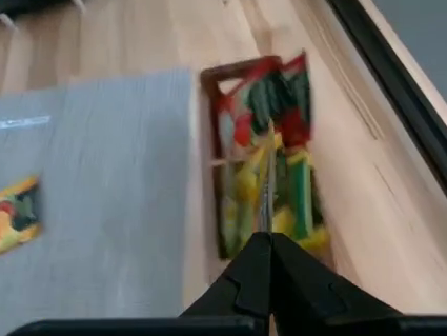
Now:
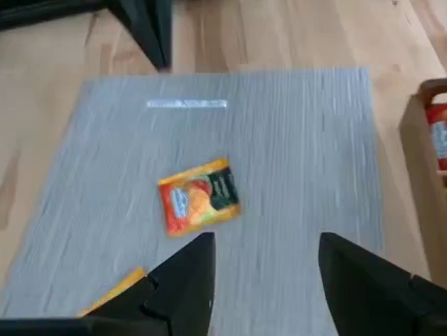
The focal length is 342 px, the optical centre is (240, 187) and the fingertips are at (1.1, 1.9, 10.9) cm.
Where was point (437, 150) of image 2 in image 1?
[222, 139]
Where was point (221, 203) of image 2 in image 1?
[23, 223]
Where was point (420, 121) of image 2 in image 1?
[206, 112]
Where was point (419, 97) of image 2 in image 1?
[203, 87]
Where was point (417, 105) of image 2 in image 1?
[203, 96]
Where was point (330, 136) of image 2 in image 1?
[143, 139]
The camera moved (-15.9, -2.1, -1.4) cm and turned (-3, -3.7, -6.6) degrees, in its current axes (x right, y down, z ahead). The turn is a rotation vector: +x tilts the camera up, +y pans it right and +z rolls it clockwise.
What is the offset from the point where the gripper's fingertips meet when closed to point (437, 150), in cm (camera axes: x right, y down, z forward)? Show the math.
Match in image 1: (222, 139)
Lens distortion: small
Without the rotation = (222, 139) rotated by (3, 3.7, 6.6) degrees = (251, 120)
Parallax in x = 251 − 437 = -186 px
Pixels from centre = 251 − 240 = 11 px
Depth = (focal length × move right − pixels from centre × move ahead) / parallax = (342 × (-15.9) − 11 × (-1.4)) / (-186) = (-5437.8 − (-15.4)) / (-186) = -5422.4 / (-186) = 29.2 cm
Right of the camera = (x − centre x) × depth / focal length = (437 − 240) × 29.2 / 342 = 16.8 cm
Down from the camera = (y − centre y) × depth / focal length = (150 − 187) × 29.2 / 342 = -3.2 cm
Offset = (right, down, depth) − fingertips = (16.8, -3.2, 29.2) − (1.1, 1.9, 10.9) = (15.7, -5.1, 18.3) cm
Would the fingertips close on that exact spot? no
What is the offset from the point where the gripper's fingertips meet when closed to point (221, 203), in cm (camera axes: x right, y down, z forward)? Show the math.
Match in image 1: (23, 223)
Lens distortion: small
Without the rotation = (23, 223) rotated by (3, 3.7, 6.6) degrees = (52, 181)
Parallax in x = 52 − 221 = -169 px
Pixels from centre = 52 − 240 = -188 px
Depth = (focal length × move right − pixels from centre × move ahead) / parallax = (342 × (-15.9) − (-188) × (-1.4)) / (-169) = (-5437.8 − 263.2) / (-169) = -5701 / (-169) = 33.7 cm
Right of the camera = (x − centre x) × depth / focal length = (221 − 240) × 33.7 / 342 = -1.9 cm
Down from the camera = (y − centre y) × depth / focal length = (203 − 187) × 33.7 / 342 = 1.6 cm
Offset = (right, down, depth) − fingertips = (-1.9, 1.6, 33.7) − (1.1, 1.9, 10.9) = (-3.0, -0.3, 22.8) cm
Would the fingertips close on that exact spot? no
